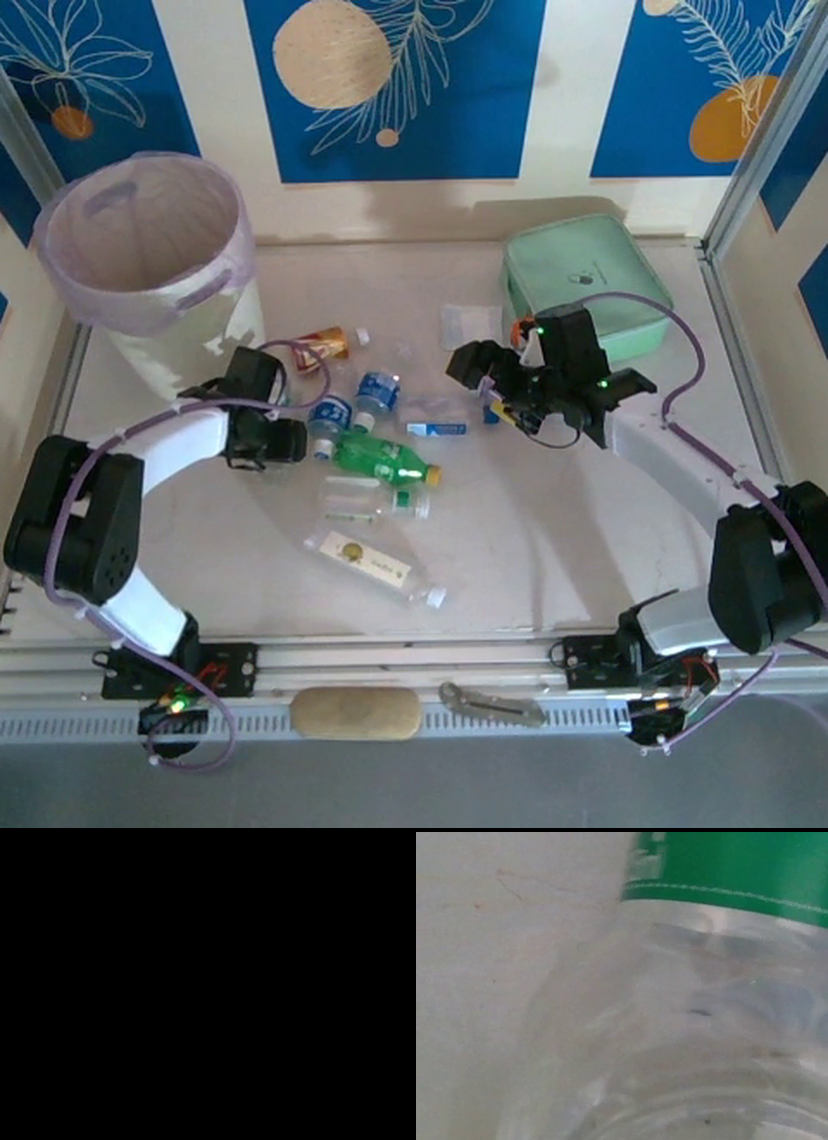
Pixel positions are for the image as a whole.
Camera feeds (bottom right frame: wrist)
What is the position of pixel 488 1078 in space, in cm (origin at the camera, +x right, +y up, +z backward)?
(-2.8, -2.0, -10.5)

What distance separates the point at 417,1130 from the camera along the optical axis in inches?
4.16

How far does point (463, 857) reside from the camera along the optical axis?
10.4 centimetres

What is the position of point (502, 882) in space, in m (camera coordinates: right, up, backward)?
(-0.024, 0.021, -0.104)

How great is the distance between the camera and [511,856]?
0.10 metres

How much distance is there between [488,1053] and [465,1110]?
1.3 centimetres

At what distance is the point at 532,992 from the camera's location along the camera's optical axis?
0.10 meters

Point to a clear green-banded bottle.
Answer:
(731, 1033)

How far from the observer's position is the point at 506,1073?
10.5 centimetres

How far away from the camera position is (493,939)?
10.4 centimetres

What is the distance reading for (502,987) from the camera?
105 millimetres

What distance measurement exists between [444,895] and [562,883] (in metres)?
0.02

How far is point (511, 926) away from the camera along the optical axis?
10.4 centimetres
